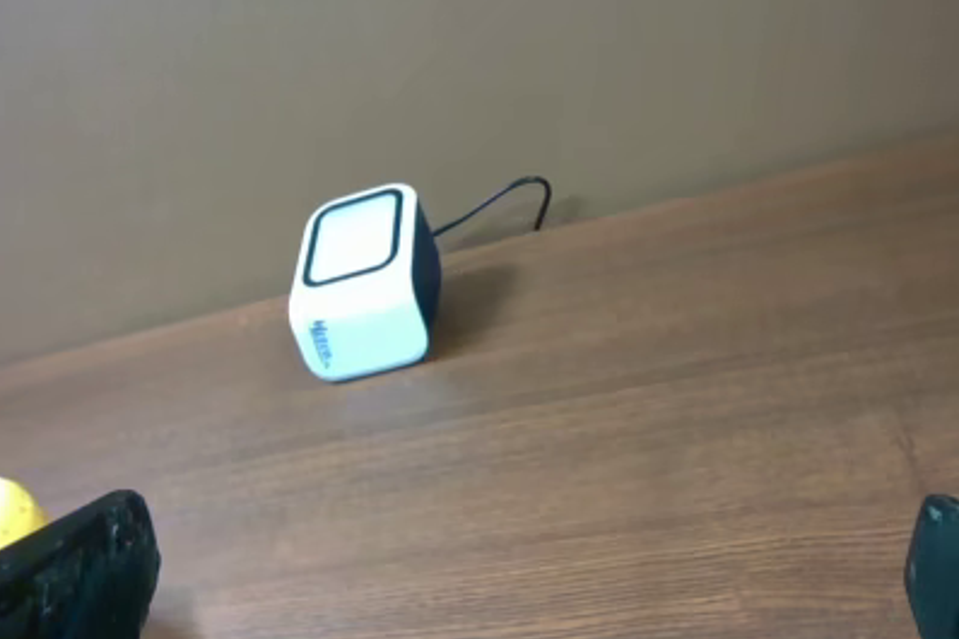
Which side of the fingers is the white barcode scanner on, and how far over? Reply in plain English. Something like 4.2 in left.
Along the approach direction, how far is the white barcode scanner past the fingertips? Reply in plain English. It's 15.1 in.
